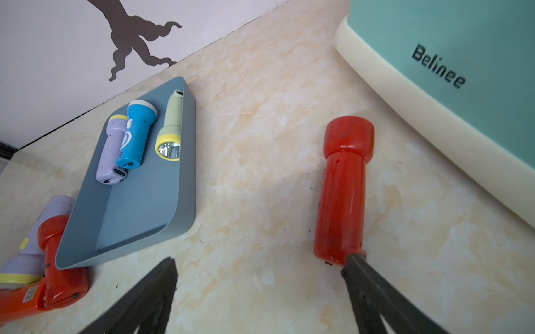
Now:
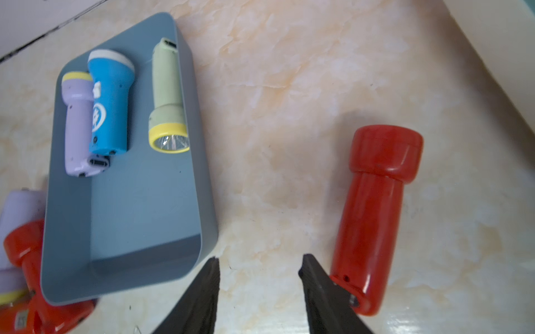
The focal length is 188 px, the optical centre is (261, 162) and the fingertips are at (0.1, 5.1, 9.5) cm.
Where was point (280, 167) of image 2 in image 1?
[245, 163]
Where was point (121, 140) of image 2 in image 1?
[138, 155]
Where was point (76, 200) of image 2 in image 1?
[97, 200]
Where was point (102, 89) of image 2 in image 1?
[132, 122]
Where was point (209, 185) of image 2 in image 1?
[193, 180]
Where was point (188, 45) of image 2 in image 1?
[194, 96]
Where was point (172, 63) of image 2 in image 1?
[179, 103]
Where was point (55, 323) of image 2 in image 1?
[56, 289]
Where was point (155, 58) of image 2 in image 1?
[169, 101]
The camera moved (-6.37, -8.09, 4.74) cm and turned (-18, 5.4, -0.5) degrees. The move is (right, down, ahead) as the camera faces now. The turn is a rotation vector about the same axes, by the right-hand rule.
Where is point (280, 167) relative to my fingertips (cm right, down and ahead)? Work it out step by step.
Same point in image 1: (245, 163)
Lens distortion: small
With the camera's turn undone = (245, 163) rotated by (18, -5.4, 0.5) degrees = (226, 101)
Disparity in y = 101 - 167 = -66 px
Pixels from centre = 101 - 162 = -61 px
Depth = (focal length · move down - pixels from centre · move ahead) / disparity = (188 · (-8.09) - (-61) · 4.74) / (-66) = (-1520.92 - (-289.14)) / (-66) = -1231.78 / (-66) = 18.7 cm
Right of the camera = (x - centre x) · depth / focal length = (280 - 261) · 18.7 / 188 = 1.9 cm
Down from the camera = (y - centre y) · depth / focal length = (167 - 162) · 18.7 / 188 = 0.5 cm
Offset = (right, down, depth) - fingertips = (1.9, 0.5, 18.7) - (0.1, 5.1, 9.5) = (1.8, -4.6, 9.2) cm
Between the fingers? no
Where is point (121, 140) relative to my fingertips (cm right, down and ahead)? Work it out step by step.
Same point in image 1: (138, 155)
Lens distortion: small
With the camera's turn undone = (138, 155) rotated by (18, -5.4, 0.5) degrees = (101, 89)
Disparity in y = 89 - 140 = -51 px
Pixels from centre = 89 - 162 = -73 px
Depth = (focal length · move down - pixels from centre · move ahead) / disparity = (188 · (-8.09) - (-73) · 4.74) / (-51) = (-1520.92 - (-346.02)) / (-51) = -1174.9 / (-51) = 23.0 cm
Right of the camera ≈ -17.3 cm
Down from the camera ≈ -2.5 cm
Offset = (right, down, depth) - fingertips = (-17.3, -2.5, 23.0) - (0.1, 5.1, 9.5) = (-17.4, -7.6, 13.5) cm
Between the fingers? no
